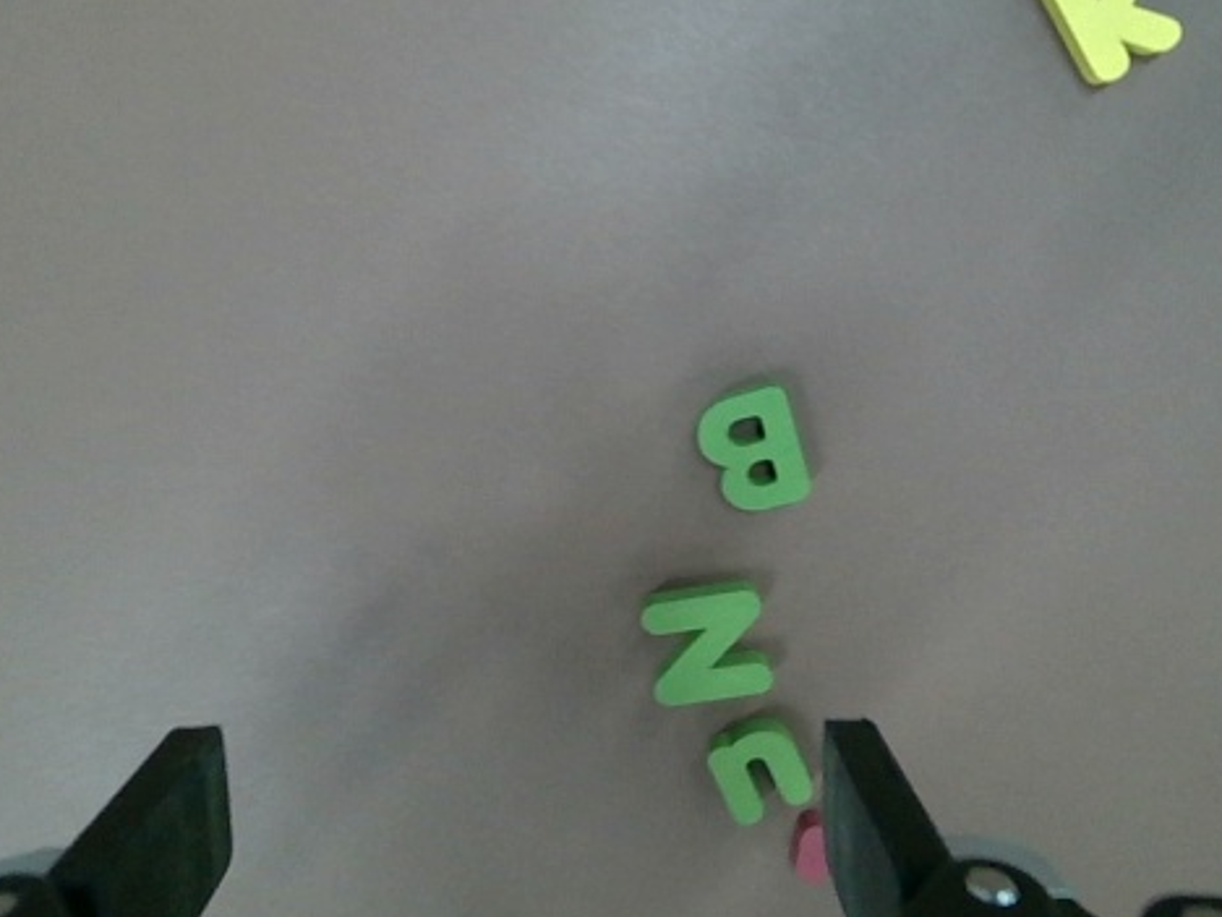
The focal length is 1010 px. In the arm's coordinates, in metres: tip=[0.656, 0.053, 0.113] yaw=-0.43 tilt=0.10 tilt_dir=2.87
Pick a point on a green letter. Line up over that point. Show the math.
Green letter: at (706, 672)
Where the gripper would land: (592, 533)
Offset right in the image ≈ 0.030 m
Offset up in the image ≈ -0.037 m
Image right, in the arm's axes = (cos(yaw), sin(yaw)) = (cos(-0.43), sin(-0.43)) = (0.909, -0.417)
Image up, in the arm's axes = (-sin(yaw), cos(yaw)) = (0.417, 0.909)
Move = offset right * image right + offset up * image up = 0.030 * (0.909, -0.417) + (-0.037) * (0.417, 0.909) = (0.012, -0.046) m
New position = tip + move = (0.656, 0.053) + (0.012, -0.046) = (0.668, 0.007) m
Length of the move = sqrt(0.012^2 + (-0.046)^2) = 0.048 m
Already lined up (within 0.02 m)? 0.048 >= 0.02, so no
